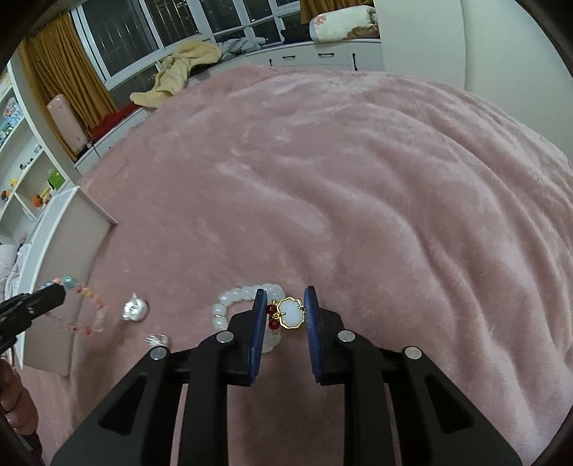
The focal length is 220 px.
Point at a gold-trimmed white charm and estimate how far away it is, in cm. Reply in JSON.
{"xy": [291, 314], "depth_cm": 13.3}
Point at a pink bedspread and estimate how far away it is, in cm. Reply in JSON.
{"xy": [424, 212], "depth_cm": 14.5}
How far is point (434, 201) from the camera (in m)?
0.145
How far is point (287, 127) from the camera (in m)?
0.293
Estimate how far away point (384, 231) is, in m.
0.151
